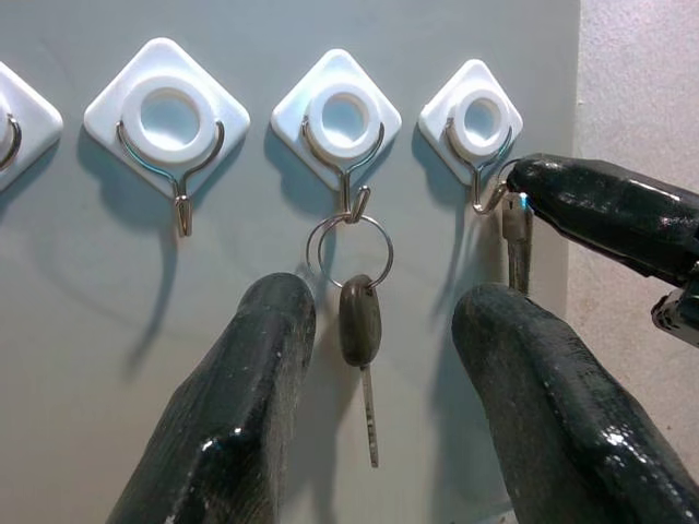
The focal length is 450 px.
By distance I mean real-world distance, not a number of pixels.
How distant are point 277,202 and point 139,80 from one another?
5.9 centimetres

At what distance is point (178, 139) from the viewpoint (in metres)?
0.145

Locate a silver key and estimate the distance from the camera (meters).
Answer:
(517, 235), 0.181 meters

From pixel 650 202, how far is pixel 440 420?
0.420 ft

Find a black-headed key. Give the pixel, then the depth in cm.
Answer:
(360, 322), 15.9 cm

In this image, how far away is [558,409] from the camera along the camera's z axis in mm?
62

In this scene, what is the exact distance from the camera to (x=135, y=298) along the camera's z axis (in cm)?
15.3

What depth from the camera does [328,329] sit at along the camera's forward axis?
0.180m

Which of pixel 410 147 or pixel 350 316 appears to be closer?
pixel 350 316

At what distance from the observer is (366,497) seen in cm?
20.2

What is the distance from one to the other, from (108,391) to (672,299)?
0.204 m

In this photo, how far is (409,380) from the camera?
20.2 centimetres

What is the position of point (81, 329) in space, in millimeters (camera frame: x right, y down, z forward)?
(-91, 23, 148)

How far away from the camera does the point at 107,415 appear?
0.155 meters

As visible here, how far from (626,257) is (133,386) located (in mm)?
187

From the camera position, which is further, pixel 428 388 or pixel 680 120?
pixel 680 120

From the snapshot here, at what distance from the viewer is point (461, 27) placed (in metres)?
0.186

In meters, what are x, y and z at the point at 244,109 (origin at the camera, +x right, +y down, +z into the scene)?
(-0.038, -0.053, 0.156)

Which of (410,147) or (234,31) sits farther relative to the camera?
(410,147)
